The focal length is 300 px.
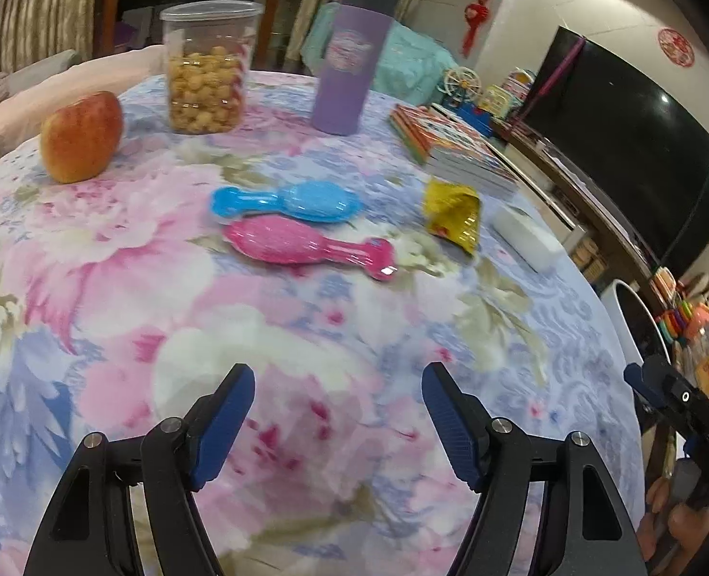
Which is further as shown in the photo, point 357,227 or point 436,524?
point 357,227

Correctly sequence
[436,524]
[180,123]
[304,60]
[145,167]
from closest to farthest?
[436,524], [145,167], [180,123], [304,60]

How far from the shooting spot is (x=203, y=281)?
0.146 meters

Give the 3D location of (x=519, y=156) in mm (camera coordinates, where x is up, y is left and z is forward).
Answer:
(646, -825, 1195)

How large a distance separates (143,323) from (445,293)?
0.597ft

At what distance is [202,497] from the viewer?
8.6 centimetres

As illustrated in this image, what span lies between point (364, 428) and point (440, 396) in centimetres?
4.9

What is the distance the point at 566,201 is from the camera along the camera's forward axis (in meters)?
1.094

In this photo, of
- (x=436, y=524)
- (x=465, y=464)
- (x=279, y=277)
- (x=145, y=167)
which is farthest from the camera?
(x=145, y=167)

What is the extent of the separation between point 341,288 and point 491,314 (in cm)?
11.1

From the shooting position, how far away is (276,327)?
14.4 cm

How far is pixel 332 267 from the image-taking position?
0.176m

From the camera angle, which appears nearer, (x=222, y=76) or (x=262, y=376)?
(x=262, y=376)

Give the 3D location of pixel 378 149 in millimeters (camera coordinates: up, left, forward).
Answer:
(160, -30, 316)

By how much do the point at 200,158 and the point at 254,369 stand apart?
201 millimetres

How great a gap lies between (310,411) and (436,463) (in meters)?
0.068

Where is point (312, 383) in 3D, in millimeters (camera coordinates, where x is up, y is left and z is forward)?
(-45, 19, 134)

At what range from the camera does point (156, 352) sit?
0.379 ft

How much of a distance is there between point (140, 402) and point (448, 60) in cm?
212.6

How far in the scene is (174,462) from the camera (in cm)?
5.3

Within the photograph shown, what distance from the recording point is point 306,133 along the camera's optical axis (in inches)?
11.66

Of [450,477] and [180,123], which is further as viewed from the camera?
[180,123]

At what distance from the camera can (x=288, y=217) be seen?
18.9cm
